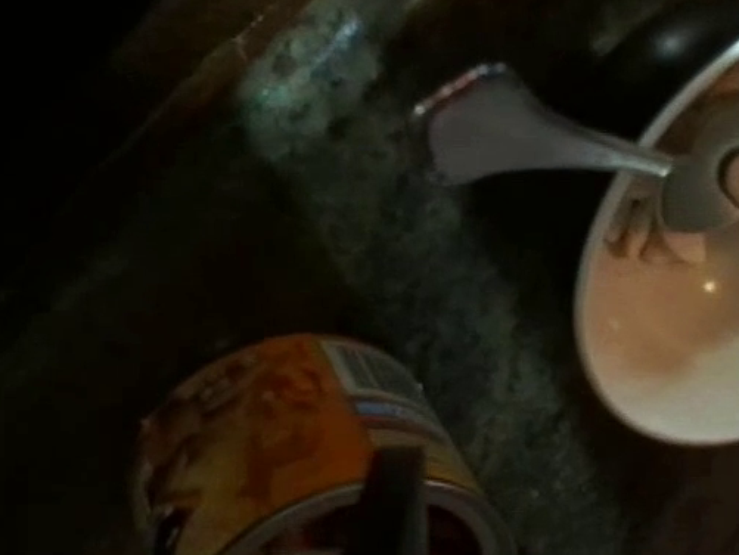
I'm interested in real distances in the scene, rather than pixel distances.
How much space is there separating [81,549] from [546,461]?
0.470 ft

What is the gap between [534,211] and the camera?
0.956ft

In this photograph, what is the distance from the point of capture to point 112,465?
289 millimetres

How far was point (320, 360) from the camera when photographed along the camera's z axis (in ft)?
0.893

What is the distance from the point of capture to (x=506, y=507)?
350 mm

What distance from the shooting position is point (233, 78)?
26.8 cm

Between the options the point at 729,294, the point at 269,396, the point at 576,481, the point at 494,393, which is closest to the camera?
the point at 269,396

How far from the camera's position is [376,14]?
0.836 feet

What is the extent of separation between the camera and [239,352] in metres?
0.282

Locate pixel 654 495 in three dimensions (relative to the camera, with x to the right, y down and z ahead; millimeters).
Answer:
(102, 78, 375)

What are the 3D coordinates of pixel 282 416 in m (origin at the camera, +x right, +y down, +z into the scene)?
(-0.020, 0.032, 0.253)

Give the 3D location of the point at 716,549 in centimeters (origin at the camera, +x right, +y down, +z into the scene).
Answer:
(13.6, 10.7, 40.7)

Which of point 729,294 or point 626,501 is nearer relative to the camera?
point 729,294

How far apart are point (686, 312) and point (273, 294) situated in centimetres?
10.9

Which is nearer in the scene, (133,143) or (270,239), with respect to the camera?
(270,239)

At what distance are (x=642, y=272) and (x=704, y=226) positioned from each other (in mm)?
20

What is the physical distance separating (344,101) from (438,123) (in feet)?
0.352

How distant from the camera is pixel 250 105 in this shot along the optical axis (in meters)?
0.261

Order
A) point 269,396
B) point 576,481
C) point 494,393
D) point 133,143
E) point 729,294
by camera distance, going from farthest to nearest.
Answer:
1. point 133,143
2. point 576,481
3. point 494,393
4. point 729,294
5. point 269,396

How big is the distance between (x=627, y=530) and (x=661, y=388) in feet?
0.450

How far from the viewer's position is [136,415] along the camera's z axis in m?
0.283

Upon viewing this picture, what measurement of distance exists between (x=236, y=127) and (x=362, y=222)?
0.126ft
